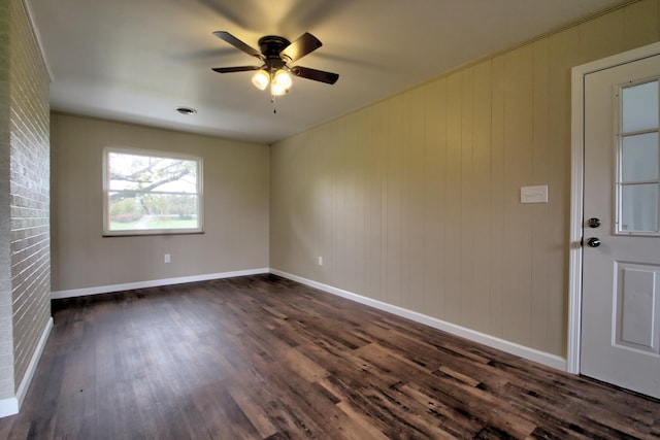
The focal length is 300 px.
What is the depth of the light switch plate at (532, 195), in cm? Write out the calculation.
Edge pixels: (520, 195), (548, 193)
Actual size ≈ 21.2 cm
Size in the image = √((548 - 520)² + (195 - 193)²) = 28 px
Depth = focal length · actual size / size in the image = 300 · 21.2 / 28 = 227.1 cm
